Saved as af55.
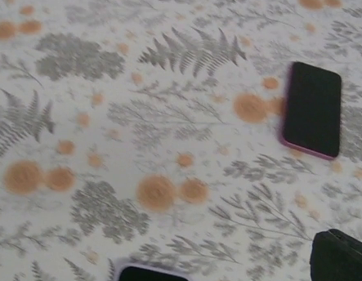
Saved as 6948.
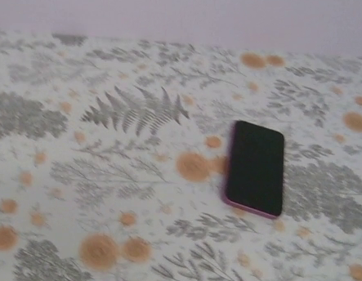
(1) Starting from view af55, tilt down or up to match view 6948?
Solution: Up.
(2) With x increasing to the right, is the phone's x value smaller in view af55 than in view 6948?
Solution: No.
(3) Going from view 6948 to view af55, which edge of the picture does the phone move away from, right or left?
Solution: Left.
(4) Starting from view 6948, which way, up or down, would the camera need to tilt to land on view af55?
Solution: Down.
